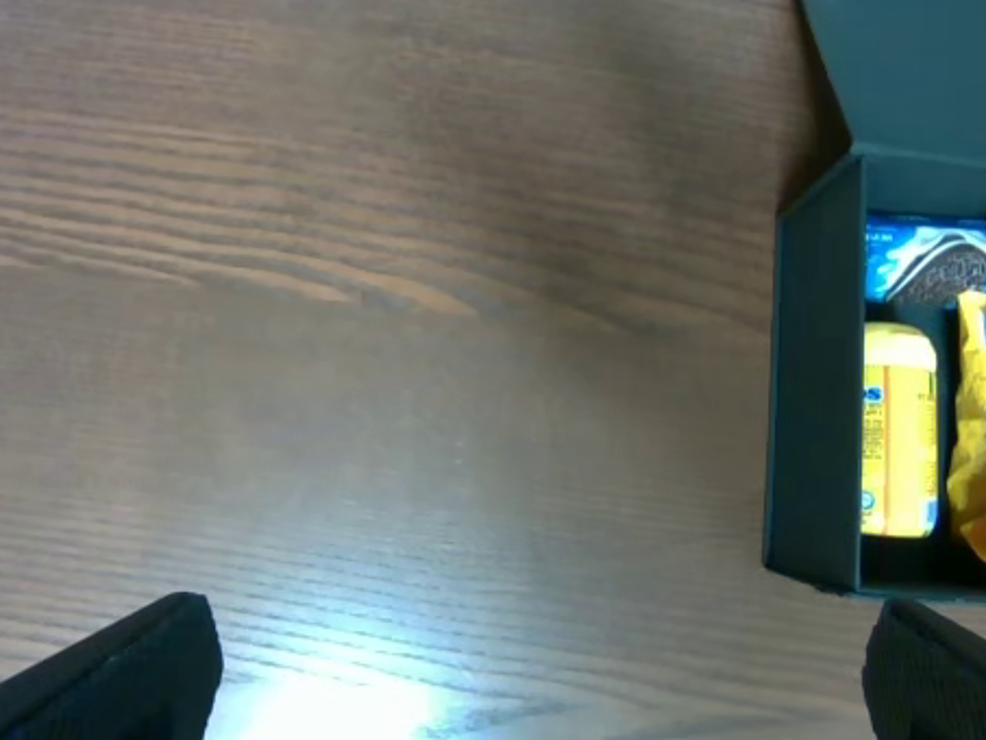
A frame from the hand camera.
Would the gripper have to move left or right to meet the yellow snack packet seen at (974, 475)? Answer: right
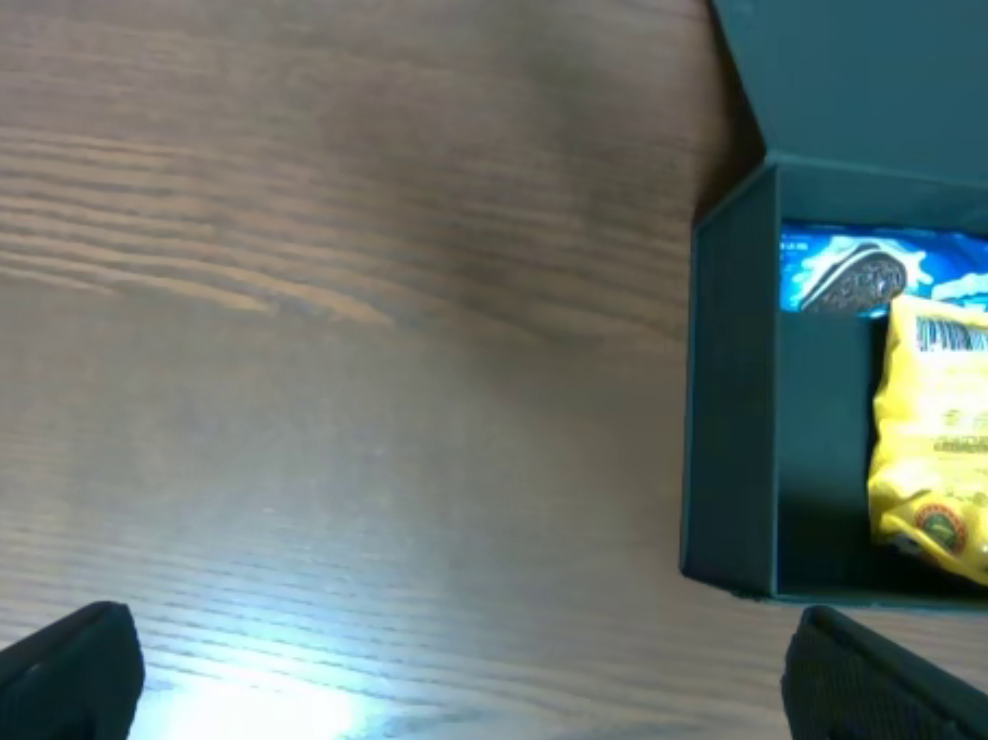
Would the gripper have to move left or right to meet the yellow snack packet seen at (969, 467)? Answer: right
